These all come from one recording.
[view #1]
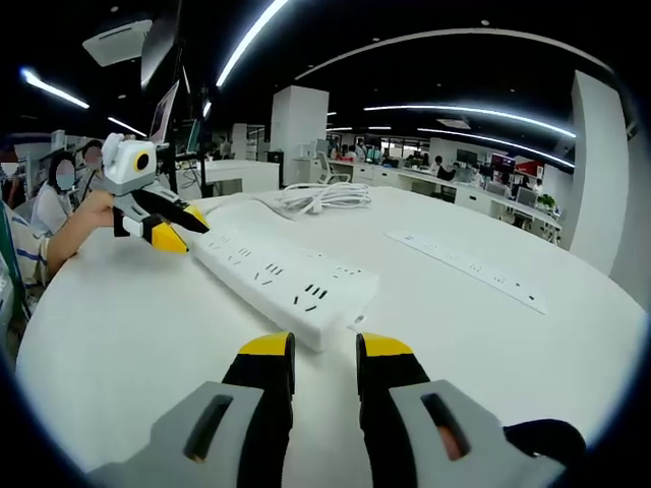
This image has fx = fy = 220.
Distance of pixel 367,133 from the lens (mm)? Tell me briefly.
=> The range from the camera to pixel 367,133 is 5410 millimetres.
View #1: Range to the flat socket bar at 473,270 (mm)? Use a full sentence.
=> The flat socket bar at 473,270 lies at roughly 255 millimetres from the camera.
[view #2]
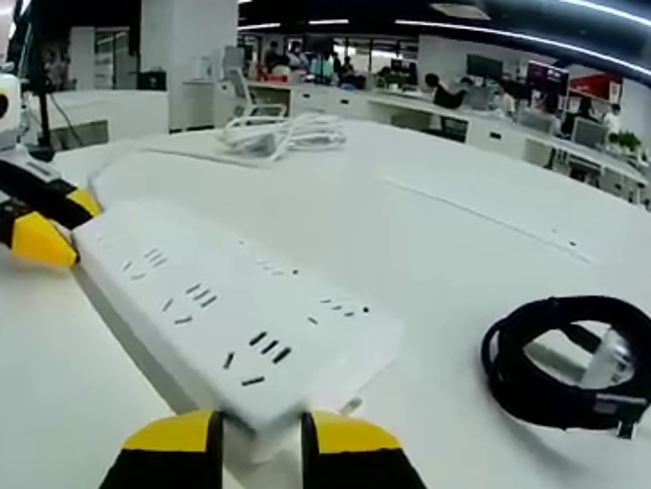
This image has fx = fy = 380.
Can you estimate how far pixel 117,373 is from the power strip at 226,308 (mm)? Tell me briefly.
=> The power strip at 226,308 and pixel 117,373 are 62 millimetres apart.
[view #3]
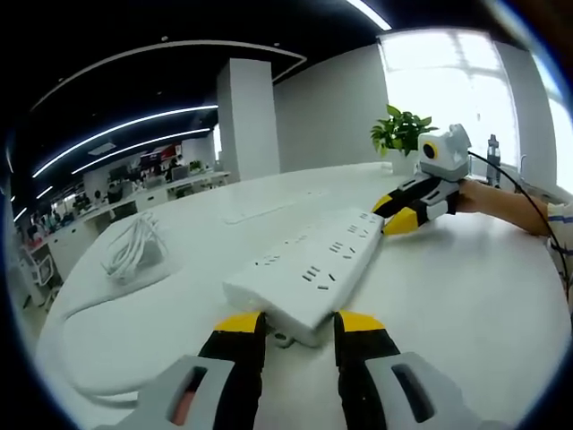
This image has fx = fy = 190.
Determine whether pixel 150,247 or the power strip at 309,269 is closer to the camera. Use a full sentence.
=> Of pixel 150,247 and the power strip at 309,269, the lower depth value goes to the power strip at 309,269.
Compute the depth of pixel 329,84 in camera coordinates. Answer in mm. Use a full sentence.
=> Seen from the camera, pixel 329,84 lies at a depth of 2289 millimetres.
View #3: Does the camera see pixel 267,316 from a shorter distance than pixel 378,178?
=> Yes
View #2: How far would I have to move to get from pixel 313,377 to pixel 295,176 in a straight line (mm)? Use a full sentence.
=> The direct distance between pixel 313,377 and pixel 295,176 works out to 365 millimetres.
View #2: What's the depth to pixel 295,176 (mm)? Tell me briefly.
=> Pixel 295,176 sits 468 millimetres from the camera.
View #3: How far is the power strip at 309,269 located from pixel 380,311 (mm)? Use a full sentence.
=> Taking depth into account, the power strip at 309,269 and pixel 380,311 are 69 millimetres apart.
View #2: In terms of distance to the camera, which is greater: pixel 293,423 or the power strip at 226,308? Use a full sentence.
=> In terms of distance to the camera, between pixel 293,423 and the power strip at 226,308 the larger belongs to the power strip at 226,308.
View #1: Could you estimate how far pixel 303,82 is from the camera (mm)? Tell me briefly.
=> Pixel 303,82 appears at a camera distance of 4252 millimetres.
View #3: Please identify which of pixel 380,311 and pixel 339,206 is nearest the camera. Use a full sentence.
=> When pixel 380,311 and pixel 339,206 are compared by distance to the camera, the closer is pixel 380,311.
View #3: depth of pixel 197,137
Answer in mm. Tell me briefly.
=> The picture puts pixel 197,137 at a depth of 4823 millimetres.
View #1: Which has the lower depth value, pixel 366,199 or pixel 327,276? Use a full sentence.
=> From the camera's viewpoint, the closer of pixel 366,199 and pixel 327,276 is pixel 327,276.
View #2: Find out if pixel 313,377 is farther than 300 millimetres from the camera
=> No
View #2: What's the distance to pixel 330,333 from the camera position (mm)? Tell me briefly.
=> The range from the camera to pixel 330,333 is 149 millimetres.
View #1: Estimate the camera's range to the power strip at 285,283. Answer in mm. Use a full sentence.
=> The estimated depth of the power strip at 285,283 from the camera is 165 millimetres.
